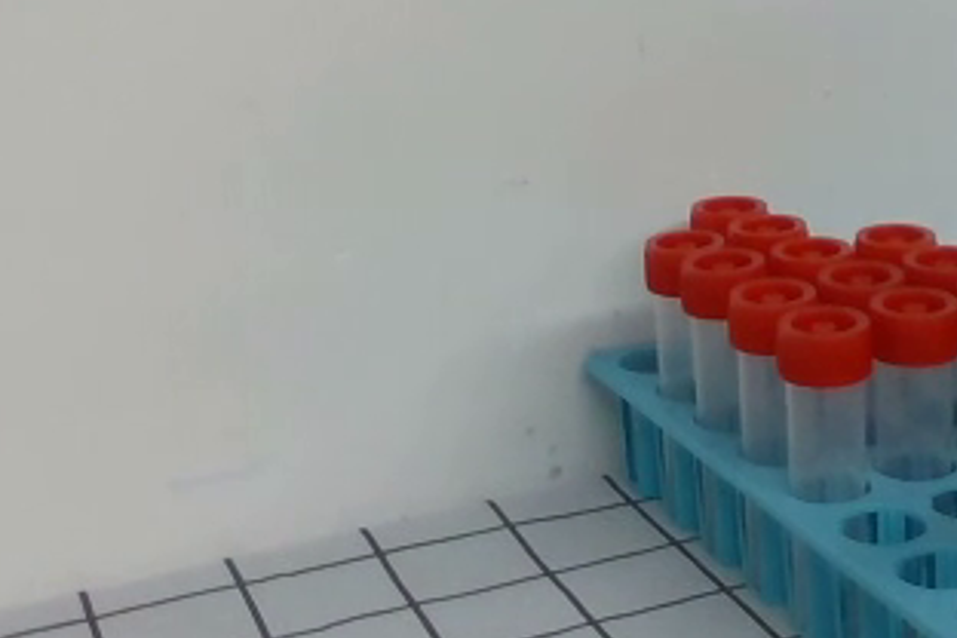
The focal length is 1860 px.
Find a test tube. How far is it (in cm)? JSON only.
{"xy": [820, 335], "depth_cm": 55.5}
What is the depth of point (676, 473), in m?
0.667
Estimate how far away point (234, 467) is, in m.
0.643
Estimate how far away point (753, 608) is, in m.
0.615
